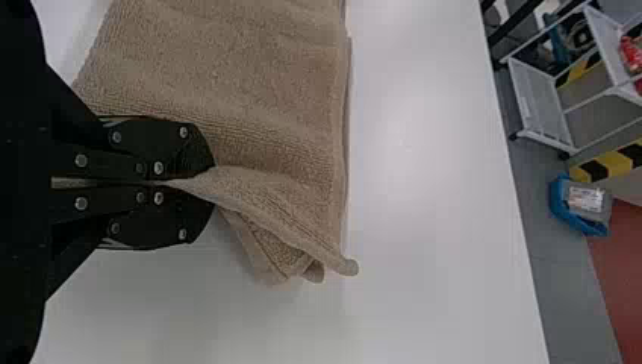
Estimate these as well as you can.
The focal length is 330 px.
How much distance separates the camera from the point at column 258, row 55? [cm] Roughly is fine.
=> 25cm.
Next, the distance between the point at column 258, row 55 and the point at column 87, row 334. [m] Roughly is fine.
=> 0.20m.
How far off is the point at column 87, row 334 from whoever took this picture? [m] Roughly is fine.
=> 0.16m.
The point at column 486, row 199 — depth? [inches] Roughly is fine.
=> 12in.
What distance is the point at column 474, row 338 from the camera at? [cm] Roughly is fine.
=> 24cm.
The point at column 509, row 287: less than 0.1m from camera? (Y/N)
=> N.
